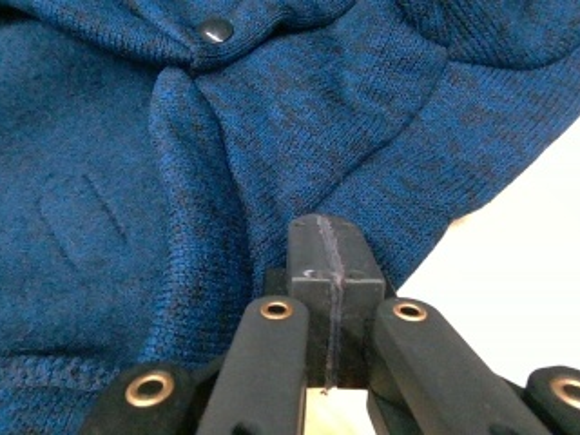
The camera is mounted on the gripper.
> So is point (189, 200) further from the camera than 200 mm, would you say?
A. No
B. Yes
A
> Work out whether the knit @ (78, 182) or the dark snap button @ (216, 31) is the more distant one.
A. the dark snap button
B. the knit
A
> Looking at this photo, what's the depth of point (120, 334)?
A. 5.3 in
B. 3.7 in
B
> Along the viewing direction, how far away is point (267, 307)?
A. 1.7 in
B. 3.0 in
B
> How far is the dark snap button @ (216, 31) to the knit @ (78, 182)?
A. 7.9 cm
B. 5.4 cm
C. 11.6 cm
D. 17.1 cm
A
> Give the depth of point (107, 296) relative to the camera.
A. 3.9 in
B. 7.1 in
A
